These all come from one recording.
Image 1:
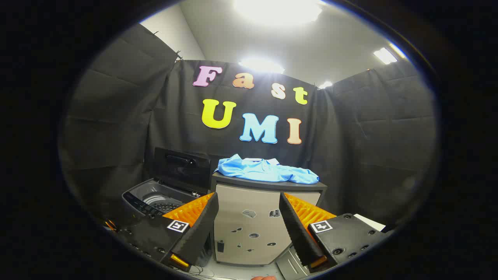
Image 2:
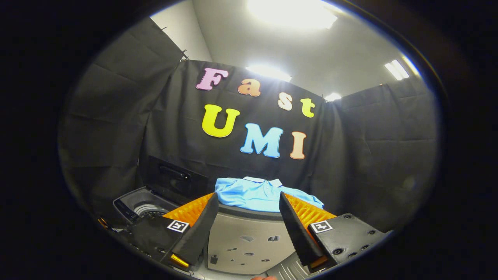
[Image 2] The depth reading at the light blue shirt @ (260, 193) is 40.9 cm.
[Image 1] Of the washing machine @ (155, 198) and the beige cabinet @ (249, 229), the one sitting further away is the washing machine.
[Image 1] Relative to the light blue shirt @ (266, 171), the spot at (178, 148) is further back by 55.0 cm.
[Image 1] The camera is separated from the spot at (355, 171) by 73.0 cm.
